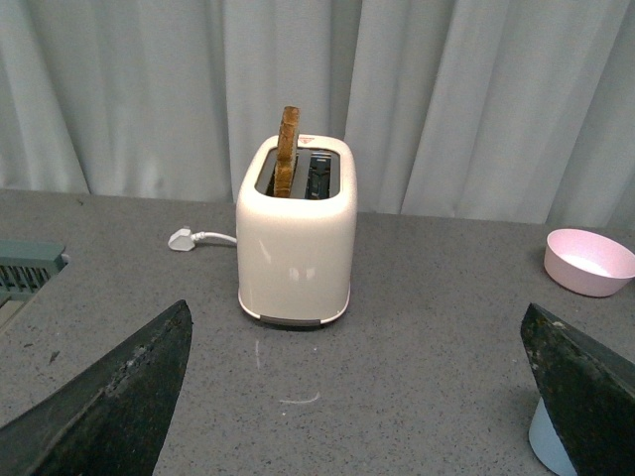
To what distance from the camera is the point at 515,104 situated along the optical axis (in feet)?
1.950

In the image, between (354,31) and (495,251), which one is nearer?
(354,31)

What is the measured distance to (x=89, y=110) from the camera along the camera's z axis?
0.644m

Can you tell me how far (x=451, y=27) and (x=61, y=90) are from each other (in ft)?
1.972

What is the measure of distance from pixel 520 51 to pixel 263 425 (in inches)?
23.21

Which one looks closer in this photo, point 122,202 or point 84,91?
point 84,91

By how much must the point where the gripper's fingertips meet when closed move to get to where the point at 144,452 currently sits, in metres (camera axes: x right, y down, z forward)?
(-0.045, 0.023, -0.023)

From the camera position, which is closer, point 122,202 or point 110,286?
point 110,286

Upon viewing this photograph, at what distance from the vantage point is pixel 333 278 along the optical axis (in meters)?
0.423

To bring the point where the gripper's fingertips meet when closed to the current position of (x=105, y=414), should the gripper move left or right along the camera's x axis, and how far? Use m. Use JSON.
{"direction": "left", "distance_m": 0.046}

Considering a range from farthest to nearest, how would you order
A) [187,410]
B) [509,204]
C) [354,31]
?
[509,204] → [354,31] → [187,410]

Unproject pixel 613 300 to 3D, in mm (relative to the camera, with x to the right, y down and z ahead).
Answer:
(409, 79, 541)

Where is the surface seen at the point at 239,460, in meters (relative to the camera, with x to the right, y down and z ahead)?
(-0.067, 0.186, 0.338)

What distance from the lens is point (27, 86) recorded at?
60.5 cm

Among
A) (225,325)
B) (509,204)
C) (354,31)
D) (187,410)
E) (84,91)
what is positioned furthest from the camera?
(509,204)

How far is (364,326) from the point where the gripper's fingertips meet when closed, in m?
0.386

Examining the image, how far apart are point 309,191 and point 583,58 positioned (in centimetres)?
44.0

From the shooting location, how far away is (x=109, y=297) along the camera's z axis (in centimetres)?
49.5

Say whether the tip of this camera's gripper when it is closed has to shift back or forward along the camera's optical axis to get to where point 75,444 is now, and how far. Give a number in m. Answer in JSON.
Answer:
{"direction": "back", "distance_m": 0.043}

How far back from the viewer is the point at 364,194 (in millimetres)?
696

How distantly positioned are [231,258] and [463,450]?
0.375 metres

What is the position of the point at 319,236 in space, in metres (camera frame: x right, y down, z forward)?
(0.003, -0.007, 0.388)

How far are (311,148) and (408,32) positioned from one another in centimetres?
22.5

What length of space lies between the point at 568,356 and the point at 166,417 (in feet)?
0.287

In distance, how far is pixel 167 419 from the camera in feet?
0.288

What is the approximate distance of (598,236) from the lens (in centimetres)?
61.0

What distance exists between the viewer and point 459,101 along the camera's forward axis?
588mm
